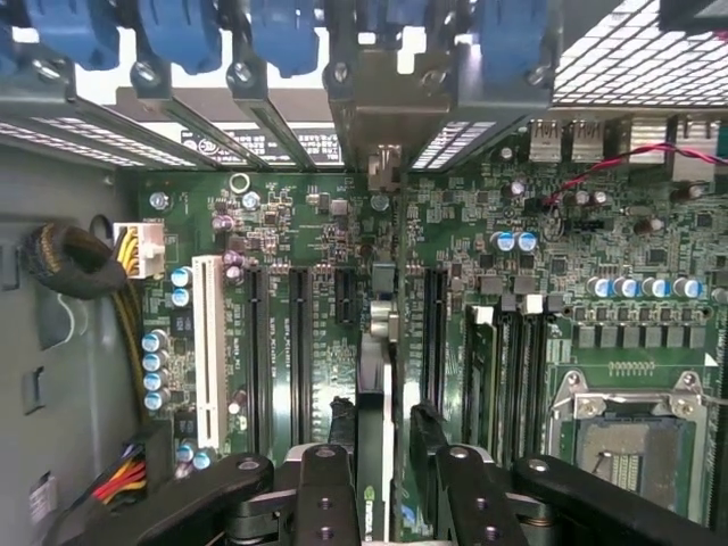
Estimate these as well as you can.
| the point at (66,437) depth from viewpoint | 167 mm |
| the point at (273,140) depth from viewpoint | 142 mm |
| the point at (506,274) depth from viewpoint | 207 mm |
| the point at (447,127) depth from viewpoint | 115 mm |
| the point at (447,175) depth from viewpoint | 202 mm |
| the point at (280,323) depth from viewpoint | 208 mm |
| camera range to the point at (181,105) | 103 mm |
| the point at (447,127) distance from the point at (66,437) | 174 mm |
